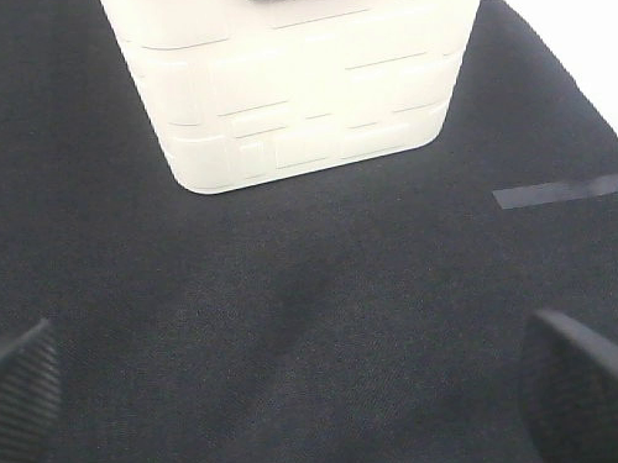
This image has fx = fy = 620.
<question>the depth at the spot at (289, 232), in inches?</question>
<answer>From the lens, the spot at (289, 232) is about 18 in away.</answer>
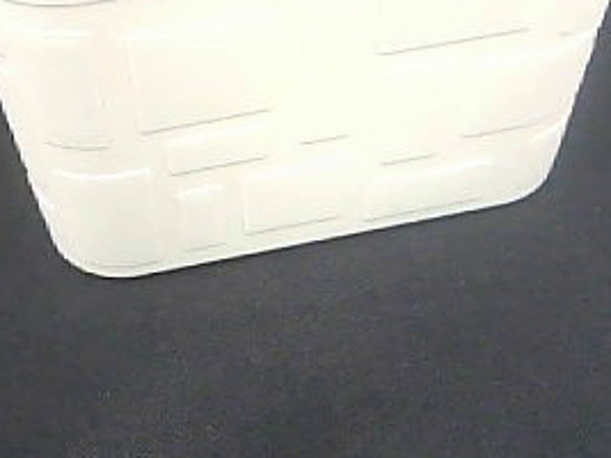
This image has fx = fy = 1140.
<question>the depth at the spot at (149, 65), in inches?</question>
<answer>From the lens, the spot at (149, 65) is about 15 in away.</answer>
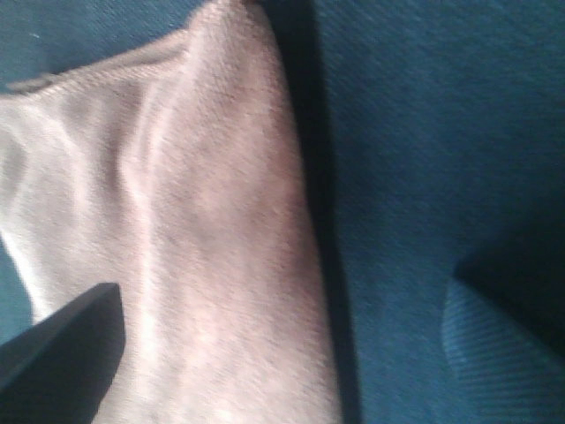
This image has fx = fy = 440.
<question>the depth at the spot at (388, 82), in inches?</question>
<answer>From the lens, the spot at (388, 82) is about 5 in away.</answer>
